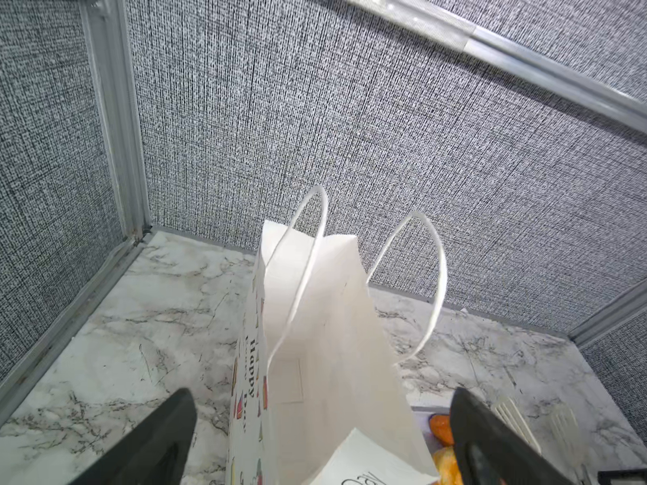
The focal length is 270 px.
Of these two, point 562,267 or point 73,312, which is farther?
point 562,267

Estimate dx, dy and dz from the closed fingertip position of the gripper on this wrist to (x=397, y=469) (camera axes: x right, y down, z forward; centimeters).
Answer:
(4.9, 8.2, 7.7)

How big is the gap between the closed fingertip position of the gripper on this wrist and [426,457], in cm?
12.2

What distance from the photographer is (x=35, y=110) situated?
0.337 m

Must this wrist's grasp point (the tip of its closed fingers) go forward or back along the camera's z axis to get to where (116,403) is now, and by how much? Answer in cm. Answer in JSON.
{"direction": "forward", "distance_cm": 25.6}

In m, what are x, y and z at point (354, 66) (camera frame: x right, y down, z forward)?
(0.048, -0.259, 0.432)

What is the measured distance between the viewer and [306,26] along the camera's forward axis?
0.403 meters

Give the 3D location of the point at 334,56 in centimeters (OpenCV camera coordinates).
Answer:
(1.7, -26.9, 42.5)

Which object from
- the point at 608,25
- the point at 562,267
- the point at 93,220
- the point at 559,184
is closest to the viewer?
the point at 608,25

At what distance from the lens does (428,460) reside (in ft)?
0.541

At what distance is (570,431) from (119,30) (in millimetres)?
1027

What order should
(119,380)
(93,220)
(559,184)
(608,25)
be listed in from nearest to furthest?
(119,380) → (608,25) → (93,220) → (559,184)

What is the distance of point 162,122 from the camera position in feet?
1.601

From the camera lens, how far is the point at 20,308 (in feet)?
1.233

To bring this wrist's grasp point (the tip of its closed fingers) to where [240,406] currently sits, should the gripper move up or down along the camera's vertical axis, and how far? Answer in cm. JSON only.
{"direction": "down", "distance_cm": 10.1}

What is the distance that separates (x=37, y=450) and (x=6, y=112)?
35.9cm

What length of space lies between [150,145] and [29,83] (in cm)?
19.3

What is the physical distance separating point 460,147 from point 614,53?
226 millimetres

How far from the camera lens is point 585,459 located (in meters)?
0.506

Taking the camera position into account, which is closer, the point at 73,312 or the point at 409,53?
the point at 409,53

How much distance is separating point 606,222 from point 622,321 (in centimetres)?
31.2

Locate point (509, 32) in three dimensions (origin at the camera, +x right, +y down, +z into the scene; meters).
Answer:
(0.271, -0.287, 0.404)

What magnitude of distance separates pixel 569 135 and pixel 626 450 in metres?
0.607

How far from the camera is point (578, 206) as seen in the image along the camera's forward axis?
57.0 cm

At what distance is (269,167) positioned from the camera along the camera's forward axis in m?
0.538

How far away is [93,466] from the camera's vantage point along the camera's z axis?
0.059m

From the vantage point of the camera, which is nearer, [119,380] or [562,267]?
[119,380]
